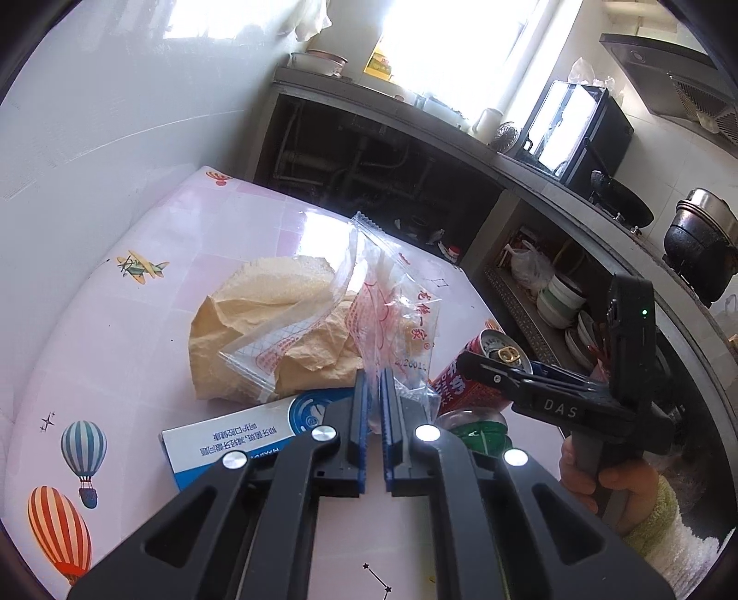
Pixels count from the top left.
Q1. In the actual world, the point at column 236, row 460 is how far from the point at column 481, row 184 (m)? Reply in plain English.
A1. The estimated distance from the point at column 481, row 184 to the point at column 236, row 460 is 1.530 m.

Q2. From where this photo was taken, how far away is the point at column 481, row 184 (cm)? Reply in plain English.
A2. Measured from the camera, the point at column 481, row 184 is 128.2 cm away.

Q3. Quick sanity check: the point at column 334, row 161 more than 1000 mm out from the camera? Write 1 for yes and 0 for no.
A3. 1

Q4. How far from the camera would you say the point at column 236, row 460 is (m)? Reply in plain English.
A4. The camera sees the point at column 236, row 460 at a depth of 0.064 m.

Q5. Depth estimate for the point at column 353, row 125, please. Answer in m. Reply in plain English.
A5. The point at column 353, row 125 sits 0.974 m from the camera.

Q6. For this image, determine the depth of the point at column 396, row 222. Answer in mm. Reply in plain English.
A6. The camera is separated from the point at column 396, row 222 by 1239 mm.

